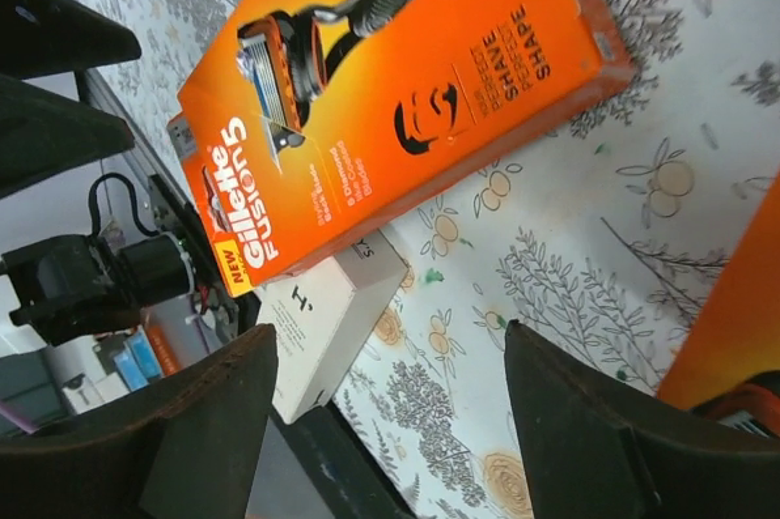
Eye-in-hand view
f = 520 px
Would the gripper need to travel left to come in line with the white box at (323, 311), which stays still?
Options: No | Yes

Yes

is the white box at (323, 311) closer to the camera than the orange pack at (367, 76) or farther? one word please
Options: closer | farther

farther

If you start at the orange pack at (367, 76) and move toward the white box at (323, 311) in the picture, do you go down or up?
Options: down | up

down

